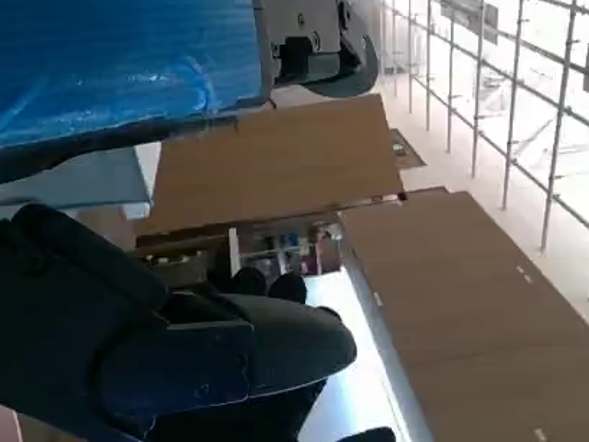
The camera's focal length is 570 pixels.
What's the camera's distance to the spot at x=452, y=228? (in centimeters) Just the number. 306
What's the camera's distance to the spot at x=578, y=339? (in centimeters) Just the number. 246
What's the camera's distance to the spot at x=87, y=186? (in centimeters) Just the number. 106
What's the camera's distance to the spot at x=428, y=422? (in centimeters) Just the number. 216
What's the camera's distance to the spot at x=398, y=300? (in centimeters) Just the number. 266
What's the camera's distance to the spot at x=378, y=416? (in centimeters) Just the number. 271
